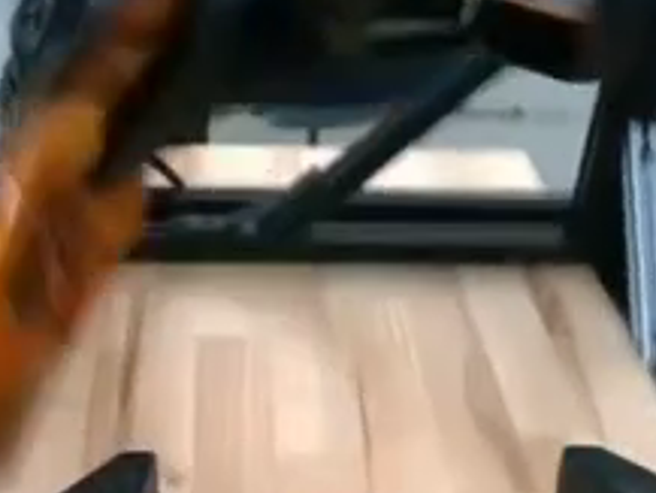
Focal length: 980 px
Input: Estimate the true distance between the spot at [231, 391] and the spot at [101, 22].
Output: 36.7 cm
Input: Which is nearest the camera out of the spot at [288, 458] and the spot at [246, 273]?
Output: the spot at [288, 458]
Input: Let me know the depth of the spot at [101, 22].
Output: 21.5 cm
Input: Say the depth of the spot at [557, 252].
Output: 70.0 cm
Input: What depth would a depth sensor at the camera report for the spot at [231, 391]?
Output: 55.7 cm
Input: Is the spot at [240, 294] less than 40 cm out from the lens? True or false?
Output: false
Input: What distance is the spot at [228, 355] from the camera at?
Output: 58.7 cm
